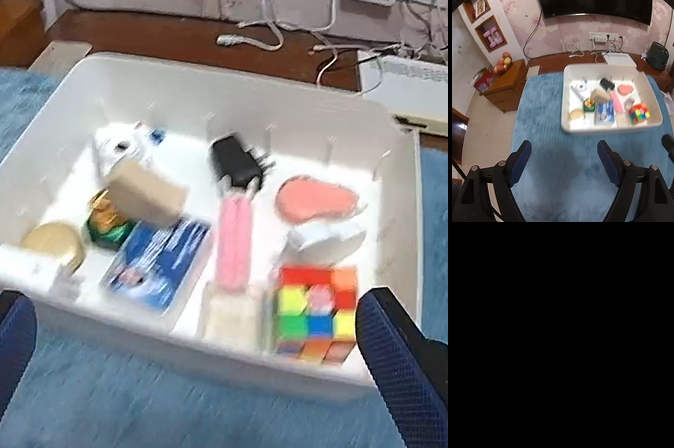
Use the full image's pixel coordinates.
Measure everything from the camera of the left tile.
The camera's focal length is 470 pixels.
Test: the blue packet @ [157, 255] width greater than 0.1 meters?

Nope

Is it the white bin @ [161, 354] or the blue packet @ [157, 255] that's closer to the camera?

white bin

i need the depth for the wooden block @ [150, 194]
I need it in meters.

0.330

